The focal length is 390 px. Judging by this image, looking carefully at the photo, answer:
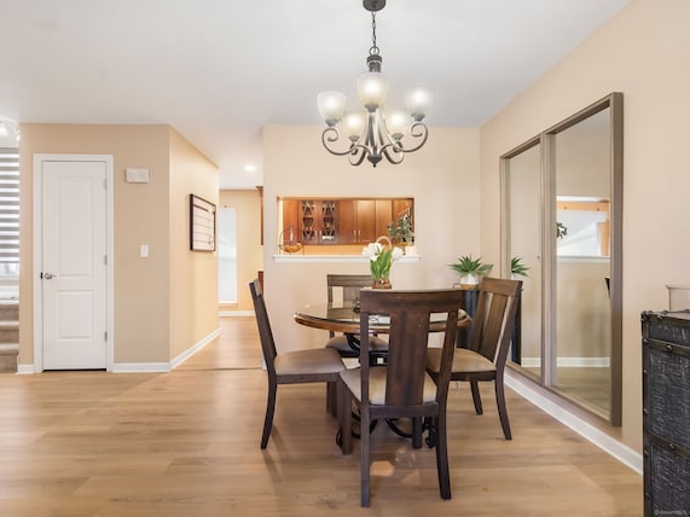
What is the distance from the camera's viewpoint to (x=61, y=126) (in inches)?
147

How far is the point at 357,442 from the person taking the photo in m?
2.33

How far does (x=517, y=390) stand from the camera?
3296 mm

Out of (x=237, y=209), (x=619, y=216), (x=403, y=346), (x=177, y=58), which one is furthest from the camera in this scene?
(x=237, y=209)

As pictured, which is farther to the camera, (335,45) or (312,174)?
(312,174)

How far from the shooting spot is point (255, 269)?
294 inches

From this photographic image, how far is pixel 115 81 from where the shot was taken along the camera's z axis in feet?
9.49

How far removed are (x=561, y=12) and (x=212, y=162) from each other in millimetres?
4264

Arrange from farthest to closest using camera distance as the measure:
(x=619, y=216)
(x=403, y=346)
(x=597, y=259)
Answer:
1. (x=597, y=259)
2. (x=619, y=216)
3. (x=403, y=346)

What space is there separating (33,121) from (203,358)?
291cm

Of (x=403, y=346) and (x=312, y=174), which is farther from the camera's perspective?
(x=312, y=174)

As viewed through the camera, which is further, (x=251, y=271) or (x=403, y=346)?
(x=251, y=271)

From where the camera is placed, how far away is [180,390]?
324cm

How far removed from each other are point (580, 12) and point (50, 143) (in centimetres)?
448

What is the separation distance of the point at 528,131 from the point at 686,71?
4.44 ft

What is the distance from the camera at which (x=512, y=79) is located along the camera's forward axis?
297cm

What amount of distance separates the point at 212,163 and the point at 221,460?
411cm

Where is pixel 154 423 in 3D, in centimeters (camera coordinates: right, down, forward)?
(-130, 112, 258)

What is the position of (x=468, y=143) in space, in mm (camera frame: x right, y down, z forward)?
(1271, -1196, 4070)

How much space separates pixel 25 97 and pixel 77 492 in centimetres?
312

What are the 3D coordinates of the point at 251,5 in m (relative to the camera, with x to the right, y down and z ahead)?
(-0.50, -1.36, 2.06)

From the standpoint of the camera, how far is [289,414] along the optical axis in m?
2.74

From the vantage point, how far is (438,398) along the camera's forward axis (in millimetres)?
1806
